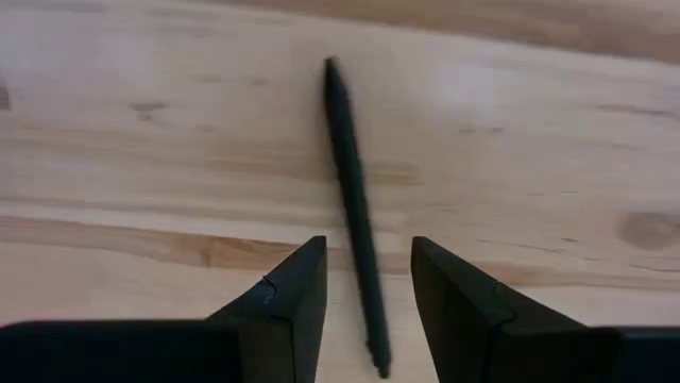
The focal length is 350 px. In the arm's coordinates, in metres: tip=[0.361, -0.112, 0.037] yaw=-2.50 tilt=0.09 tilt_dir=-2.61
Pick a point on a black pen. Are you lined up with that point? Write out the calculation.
Black pen: pixel (353, 207)
Going straight down, the gripper lands at: (359, 211)
Gap right in the image ≈ -0.003 m
Gap up in the image ≈ 0.001 m
Image right, in the arm's axes = (cos(yaw), sin(yaw)) = (cos(-2.50), sin(-2.50)) = (-0.801, -0.598)
Image up, in the arm's axes = (-sin(yaw), cos(yaw)) = (0.598, -0.801)
Move = gap right × image right + gap up × image up = -0.003 × (-0.801, -0.598) + 0.001 × (0.598, -0.801) = (0.003, 0.001) m
New position = tip + move = (0.361, -0.112) + (0.003, 0.001) = (0.364, -0.111) m
Length of the move = √(0.003² + 0.001²) = 0.003 m
Lined up (within 0.02 m)? 0.003 < 0.02, so yes
